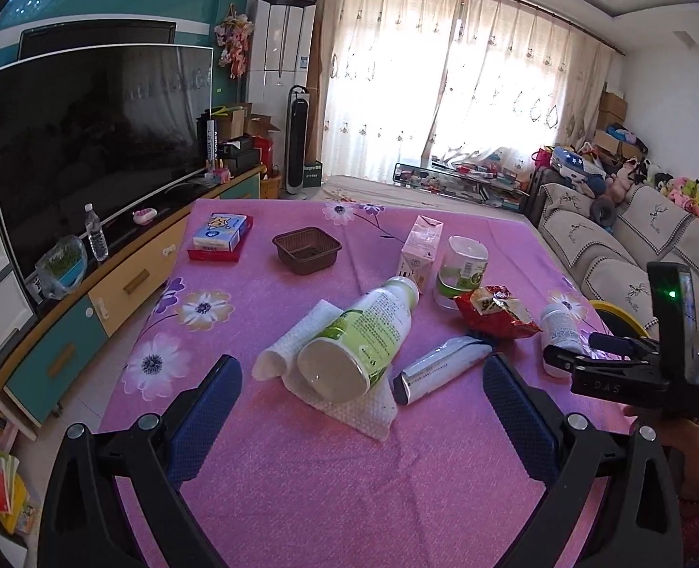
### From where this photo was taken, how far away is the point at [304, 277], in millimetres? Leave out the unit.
350

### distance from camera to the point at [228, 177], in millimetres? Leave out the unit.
1654

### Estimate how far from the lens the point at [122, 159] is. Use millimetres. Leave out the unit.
1068

